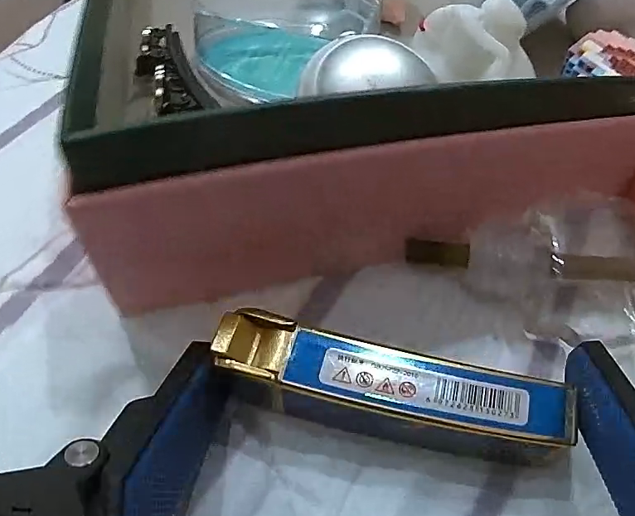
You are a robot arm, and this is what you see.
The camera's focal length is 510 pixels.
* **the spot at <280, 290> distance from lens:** 13.5 centimeters.
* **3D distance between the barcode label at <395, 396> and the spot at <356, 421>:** 1.2 centimeters.
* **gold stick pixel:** <560, 263>
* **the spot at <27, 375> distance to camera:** 11.4 centimeters.
